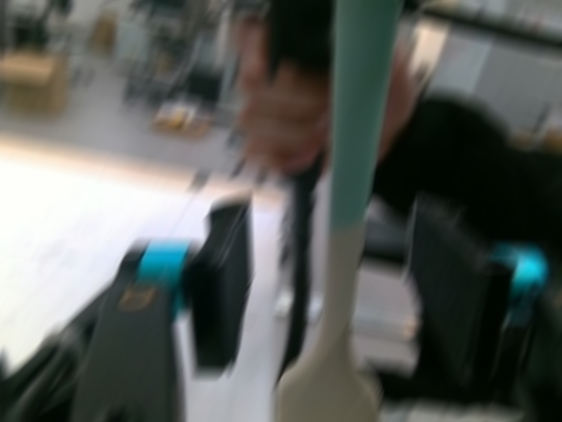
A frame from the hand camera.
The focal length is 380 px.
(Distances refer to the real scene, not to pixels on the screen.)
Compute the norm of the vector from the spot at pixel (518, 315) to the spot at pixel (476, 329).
0.3 in
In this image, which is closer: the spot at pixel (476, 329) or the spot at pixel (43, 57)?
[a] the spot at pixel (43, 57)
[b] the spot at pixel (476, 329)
b
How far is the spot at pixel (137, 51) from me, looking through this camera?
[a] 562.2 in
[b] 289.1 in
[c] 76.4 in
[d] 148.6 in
d
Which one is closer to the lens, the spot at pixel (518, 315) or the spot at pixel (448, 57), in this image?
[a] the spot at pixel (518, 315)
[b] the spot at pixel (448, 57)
a
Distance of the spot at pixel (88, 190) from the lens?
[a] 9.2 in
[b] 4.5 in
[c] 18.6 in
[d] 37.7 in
c
